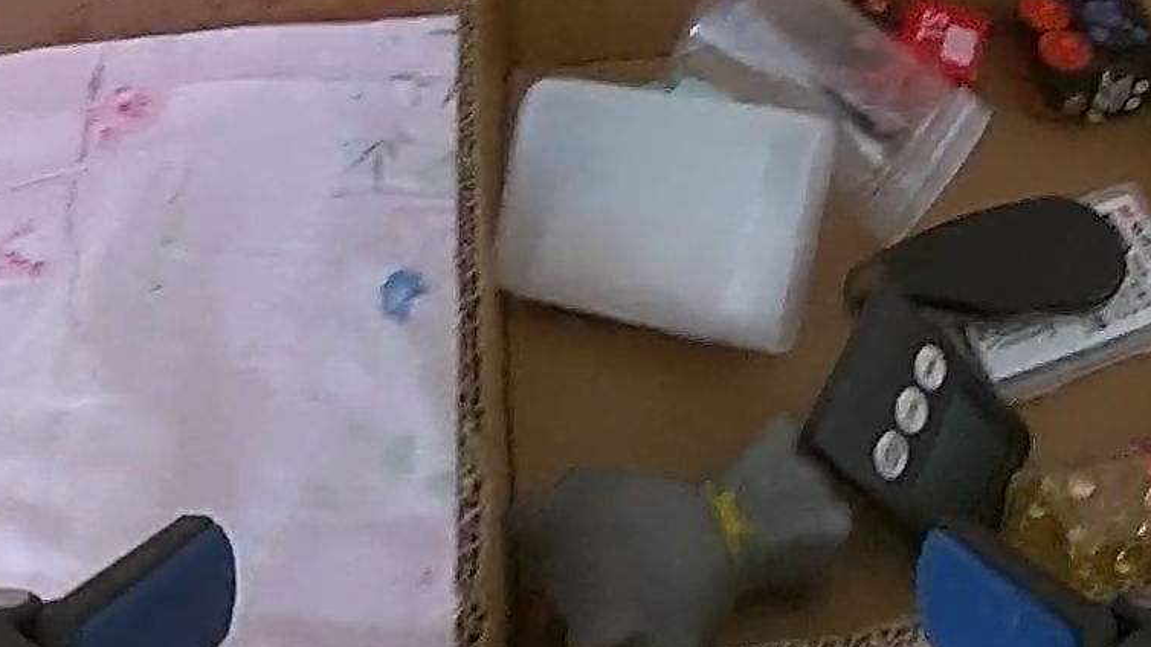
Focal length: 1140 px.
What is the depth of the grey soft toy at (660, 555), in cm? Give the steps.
Actual size ~ 7.7 cm
Opposite edges: (532, 588), (851, 506)
Apparent size = sqrt((851 - 532)**2 + (588 - 506)**2) = 329 px
Distance = focal length * actual size / apparent size = 1140 * 7.7 / 329 = 26.7 cm
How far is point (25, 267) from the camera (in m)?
0.374
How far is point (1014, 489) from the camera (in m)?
0.276
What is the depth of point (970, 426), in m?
0.286
